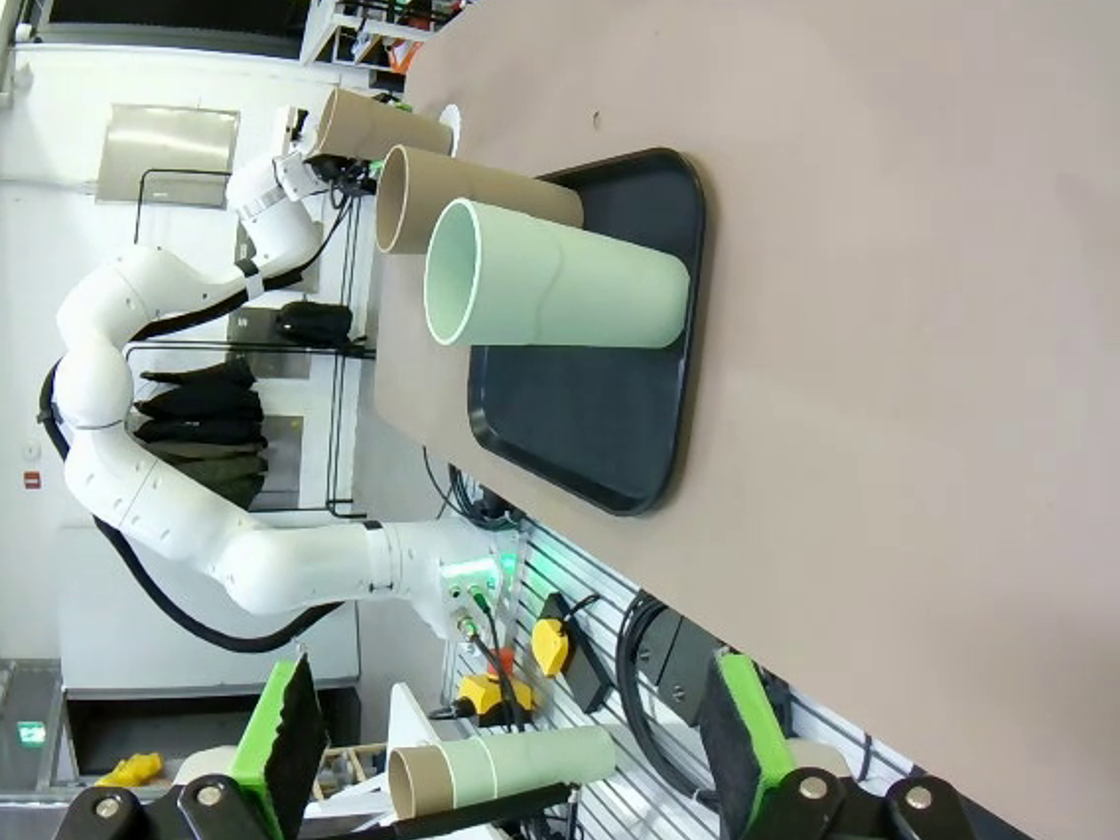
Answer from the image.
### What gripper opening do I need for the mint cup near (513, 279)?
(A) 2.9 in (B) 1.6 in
A

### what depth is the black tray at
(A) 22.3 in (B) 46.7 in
A

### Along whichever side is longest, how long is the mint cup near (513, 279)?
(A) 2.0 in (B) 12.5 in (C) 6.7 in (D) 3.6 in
C

